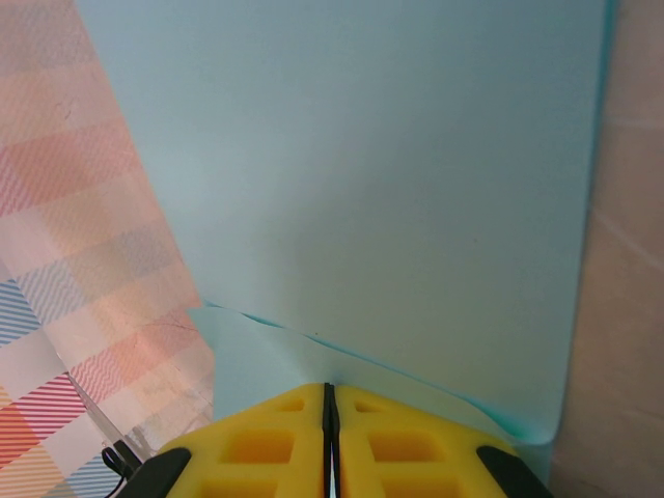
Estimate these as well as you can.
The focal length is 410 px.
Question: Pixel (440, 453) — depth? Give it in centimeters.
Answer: Maybe 6.3 cm.

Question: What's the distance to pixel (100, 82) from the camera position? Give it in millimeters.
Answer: It's 106 mm away.

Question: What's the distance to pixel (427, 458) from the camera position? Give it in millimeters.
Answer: 68 mm, roughly.

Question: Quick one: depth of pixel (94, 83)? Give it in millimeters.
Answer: Estimated at 108 mm.

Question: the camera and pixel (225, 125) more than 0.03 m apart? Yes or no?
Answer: Yes.

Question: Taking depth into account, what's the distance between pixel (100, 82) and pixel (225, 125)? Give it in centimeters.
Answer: Roughly 5.4 cm.

